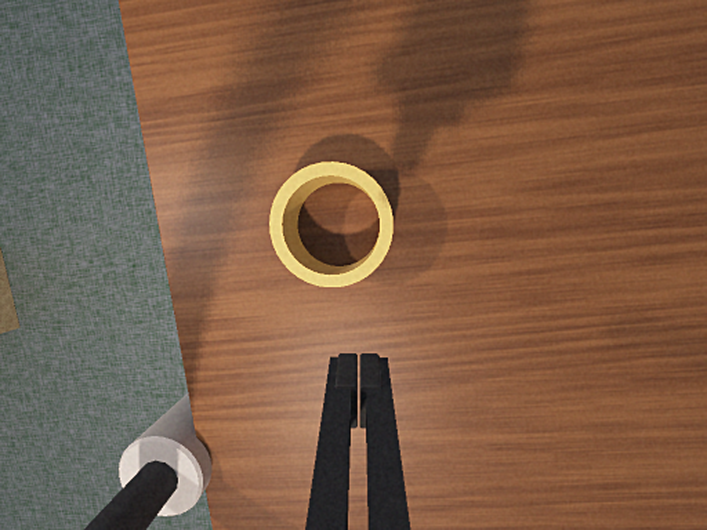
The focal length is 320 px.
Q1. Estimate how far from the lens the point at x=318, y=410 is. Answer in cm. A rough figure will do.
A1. roughly 32 centimeters

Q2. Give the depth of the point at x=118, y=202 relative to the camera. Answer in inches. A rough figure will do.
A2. roughly 51 inches

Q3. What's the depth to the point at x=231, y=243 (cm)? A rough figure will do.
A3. roughly 31 centimeters

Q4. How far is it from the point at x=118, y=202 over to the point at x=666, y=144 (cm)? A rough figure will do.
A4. roughly 159 centimeters

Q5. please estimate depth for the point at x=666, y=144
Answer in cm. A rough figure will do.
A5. roughly 26 centimeters

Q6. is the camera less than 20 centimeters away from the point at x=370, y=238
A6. no

